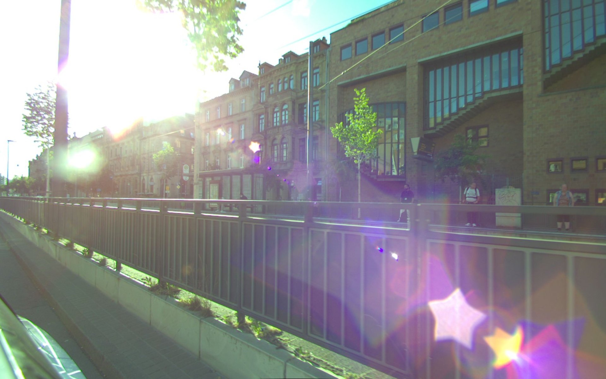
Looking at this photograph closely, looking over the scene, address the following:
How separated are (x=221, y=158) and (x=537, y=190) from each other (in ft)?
123

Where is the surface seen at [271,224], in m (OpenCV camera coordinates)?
(-1.27, 1.65, 14.99)

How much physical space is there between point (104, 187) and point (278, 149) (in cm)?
4854

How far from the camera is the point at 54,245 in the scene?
22.2ft

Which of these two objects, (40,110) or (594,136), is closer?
(40,110)

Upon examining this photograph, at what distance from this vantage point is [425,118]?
2761 centimetres

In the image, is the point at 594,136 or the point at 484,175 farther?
the point at 484,175

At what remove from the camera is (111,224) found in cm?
462

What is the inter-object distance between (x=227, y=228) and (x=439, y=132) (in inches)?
883

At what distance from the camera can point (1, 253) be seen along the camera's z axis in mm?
8211

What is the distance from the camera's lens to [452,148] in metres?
22.5

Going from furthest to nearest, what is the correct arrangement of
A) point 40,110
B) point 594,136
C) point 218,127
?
point 218,127 > point 594,136 > point 40,110

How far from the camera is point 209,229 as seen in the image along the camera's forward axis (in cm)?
1216

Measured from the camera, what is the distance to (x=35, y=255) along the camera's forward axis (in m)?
7.11

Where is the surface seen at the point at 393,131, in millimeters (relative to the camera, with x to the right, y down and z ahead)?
(9765, -5665, 32457)

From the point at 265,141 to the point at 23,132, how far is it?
2787cm

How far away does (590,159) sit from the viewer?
21.5 meters

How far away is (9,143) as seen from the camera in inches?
821

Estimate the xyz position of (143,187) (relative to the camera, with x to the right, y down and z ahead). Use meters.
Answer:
(-32.26, -0.21, 65.75)

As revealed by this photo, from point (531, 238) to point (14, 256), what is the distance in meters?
13.7

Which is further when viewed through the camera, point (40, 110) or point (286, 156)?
point (286, 156)

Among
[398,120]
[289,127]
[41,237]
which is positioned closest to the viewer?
[41,237]

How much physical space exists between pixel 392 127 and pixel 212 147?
96.6ft
